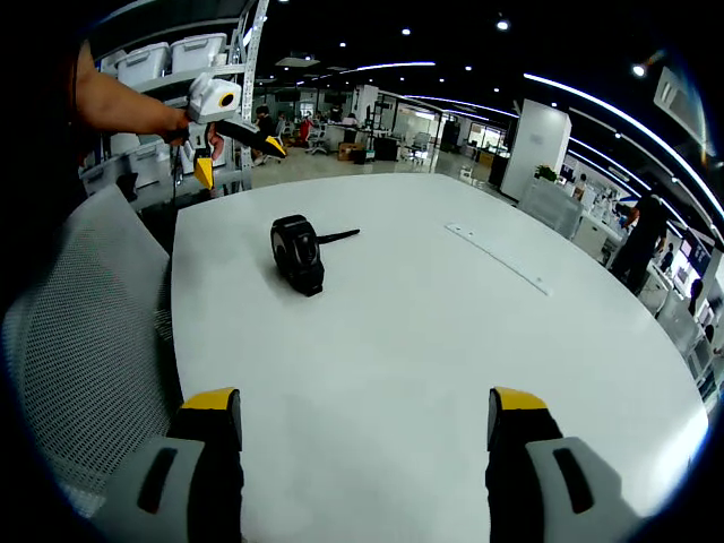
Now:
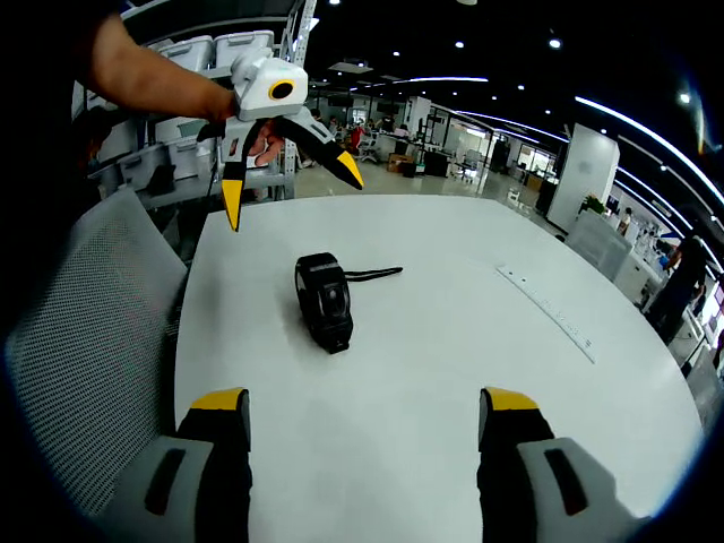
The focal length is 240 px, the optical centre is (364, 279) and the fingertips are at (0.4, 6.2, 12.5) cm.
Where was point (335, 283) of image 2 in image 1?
[307, 233]
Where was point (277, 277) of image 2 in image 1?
[253, 250]
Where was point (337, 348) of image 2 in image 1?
[313, 291]
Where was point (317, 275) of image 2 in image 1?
[291, 229]
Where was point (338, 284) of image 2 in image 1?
[309, 234]
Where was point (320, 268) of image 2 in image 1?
[293, 224]
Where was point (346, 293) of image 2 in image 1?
[316, 243]
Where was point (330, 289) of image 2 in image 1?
[303, 236]
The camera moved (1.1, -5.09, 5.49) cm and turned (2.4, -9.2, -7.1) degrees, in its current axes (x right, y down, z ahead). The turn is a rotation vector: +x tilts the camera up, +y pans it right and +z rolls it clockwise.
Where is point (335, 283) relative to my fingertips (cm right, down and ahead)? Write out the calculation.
In image 1: (307, 233)
Lens distortion: small
Without the rotation = (307, 233) rotated by (-2.4, 9.2, 7.1) degrees = (352, 240)
Parallax in y = 240 − 283 = -43 px
Pixels from centre = 240 − 279 = -39 px
Depth = (focal length × move down − pixels from centre × move ahead) ÷ parallax = (240 × (-5.09) − (-39) × 5.49) ÷ (-43) = (-1221.6 − (-214.11)) ÷ (-43) = -1007.49 ÷ (-43) = 23.4 cm
Right of the camera = (x − centre x) × depth ÷ focal length = (335 − 364) × 23.4 ÷ 240 = -2.8 cm
Down from the camera = (y − centre y) × depth ÷ focal length = (283 − 279) × 23.4 ÷ 240 = 0.4 cm
From the fingertips = (right, down, depth) − fingertips = (-2.8, 0.4, 23.4) − (0.4, 6.2, 12.5) = (-3.2, -5.8, 10.9) cm
Between the fingers? no
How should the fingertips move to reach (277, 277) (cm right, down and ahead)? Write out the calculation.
In image 1: (253, 250)
Lens distortion: too large to triangulate
Depth ≈ 34.6 cm
Right of the camera ≈ -13.1 cm
Down from the camera ≈ -0.3 cm
From the fingertips = (right, down, depth) − fingertips = (-13.1, -0.3, 34.6) − (0.4, 6.2, 12.5) = (-13.5, -6.5, 22.1) cm
Between the fingers? no
